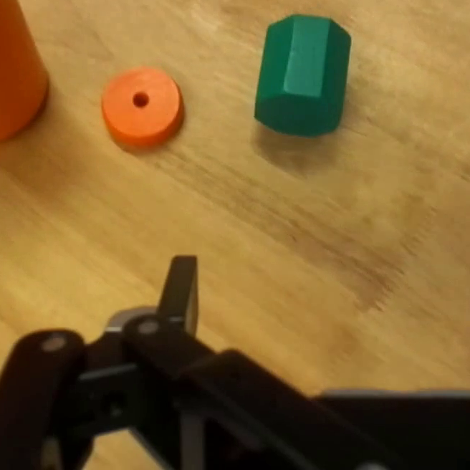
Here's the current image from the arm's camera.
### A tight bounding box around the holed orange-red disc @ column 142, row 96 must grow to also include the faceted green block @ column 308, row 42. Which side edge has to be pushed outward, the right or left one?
right

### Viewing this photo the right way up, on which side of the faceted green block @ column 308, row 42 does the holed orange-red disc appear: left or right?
left

